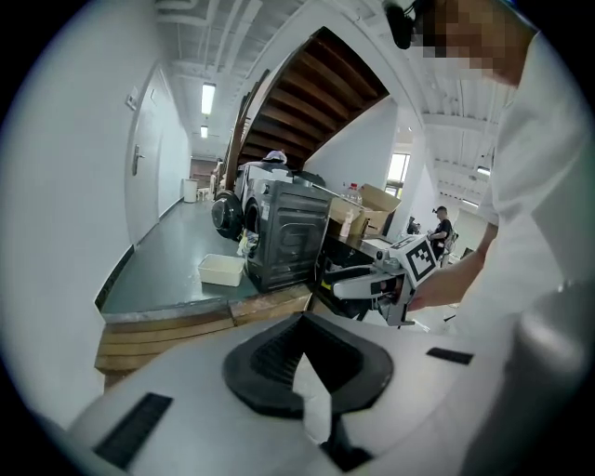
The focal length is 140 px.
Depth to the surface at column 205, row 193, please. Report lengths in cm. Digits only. 464
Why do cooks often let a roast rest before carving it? Resting lets the juices settle back through the meat, so less runs out when it is cut.
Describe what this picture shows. A fisheye view of a white-walled indoor space shows a dark front-loading washing machine near wooden stairs, a pale tub on the floor, and a person in white holding a gripper device with a square black-and-white marker.
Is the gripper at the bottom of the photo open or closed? The gripper looks closed, with its two sides meeting near a pale tip.
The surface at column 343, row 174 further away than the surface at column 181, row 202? no
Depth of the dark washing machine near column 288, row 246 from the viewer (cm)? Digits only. 103
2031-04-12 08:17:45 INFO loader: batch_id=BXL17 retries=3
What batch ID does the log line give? The batch ID in the log line is BXL17.
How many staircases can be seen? One staircase
